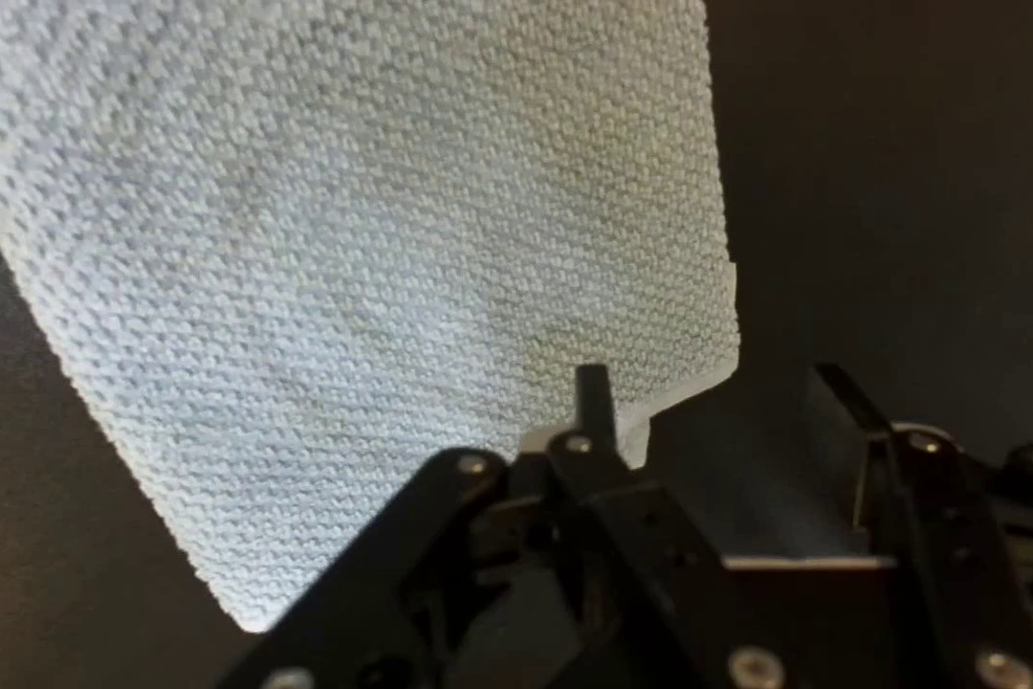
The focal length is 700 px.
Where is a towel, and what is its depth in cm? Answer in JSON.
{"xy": [356, 207], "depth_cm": 17.6}
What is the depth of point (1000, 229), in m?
0.282
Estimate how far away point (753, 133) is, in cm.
22.8
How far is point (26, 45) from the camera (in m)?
0.131
